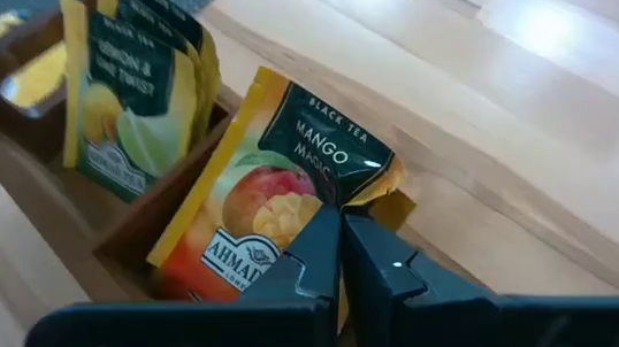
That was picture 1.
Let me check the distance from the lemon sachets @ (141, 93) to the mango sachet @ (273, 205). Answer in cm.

roughly 6.8 cm

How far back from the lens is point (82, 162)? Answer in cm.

Point (82, 162) sits about 16.2 cm away.

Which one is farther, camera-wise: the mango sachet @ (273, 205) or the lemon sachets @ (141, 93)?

The farther one is the lemon sachets.

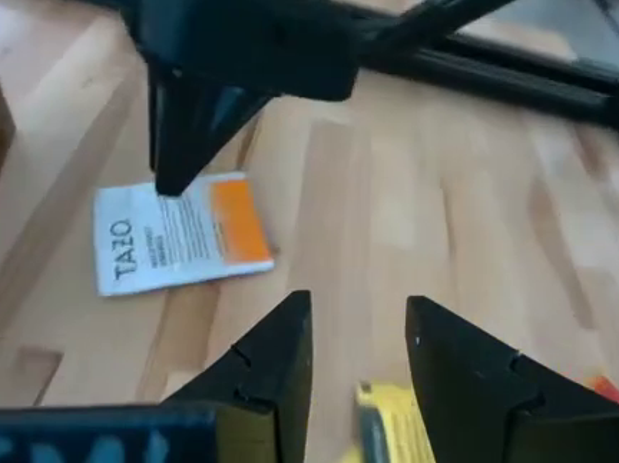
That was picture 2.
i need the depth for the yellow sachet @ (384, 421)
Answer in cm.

Looks like 18.9 cm.

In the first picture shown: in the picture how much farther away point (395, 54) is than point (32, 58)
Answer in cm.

Around 5.8 cm, I think.

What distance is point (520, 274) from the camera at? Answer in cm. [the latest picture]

Close to 27.3 cm.

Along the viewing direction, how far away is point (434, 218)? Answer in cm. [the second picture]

Looks like 28.9 cm.

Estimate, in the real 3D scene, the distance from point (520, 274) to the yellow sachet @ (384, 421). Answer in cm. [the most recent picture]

Just about 13.8 cm.

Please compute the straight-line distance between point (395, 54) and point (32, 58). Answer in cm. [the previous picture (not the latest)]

I get 17.0 cm.

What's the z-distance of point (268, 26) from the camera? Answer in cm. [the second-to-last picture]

Somewhere near 21.8 cm.

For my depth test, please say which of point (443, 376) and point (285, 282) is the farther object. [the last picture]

Point (285, 282), by depth.

